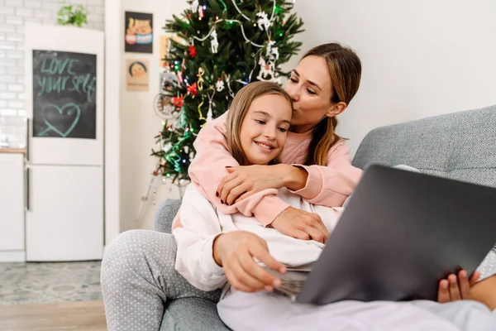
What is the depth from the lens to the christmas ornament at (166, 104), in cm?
375.2
